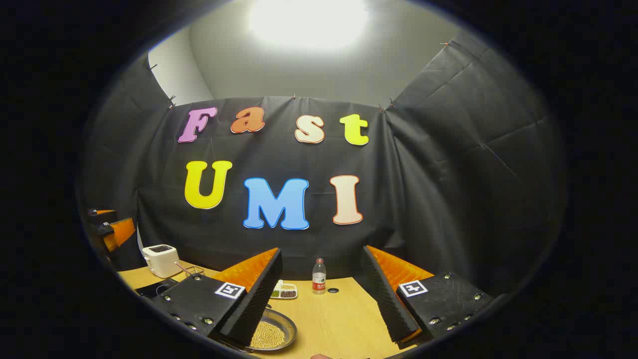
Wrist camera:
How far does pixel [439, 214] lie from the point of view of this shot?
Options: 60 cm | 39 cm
60 cm

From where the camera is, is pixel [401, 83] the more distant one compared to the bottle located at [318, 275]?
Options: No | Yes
Yes

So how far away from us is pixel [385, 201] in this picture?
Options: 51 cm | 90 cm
90 cm

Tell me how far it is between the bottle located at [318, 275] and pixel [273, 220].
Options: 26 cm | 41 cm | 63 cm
41 cm

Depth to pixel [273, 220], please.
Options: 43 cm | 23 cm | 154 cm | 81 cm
81 cm

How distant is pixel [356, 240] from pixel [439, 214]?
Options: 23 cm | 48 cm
48 cm

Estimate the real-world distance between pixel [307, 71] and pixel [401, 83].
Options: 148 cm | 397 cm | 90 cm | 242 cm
148 cm

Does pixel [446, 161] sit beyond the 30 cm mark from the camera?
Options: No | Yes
Yes

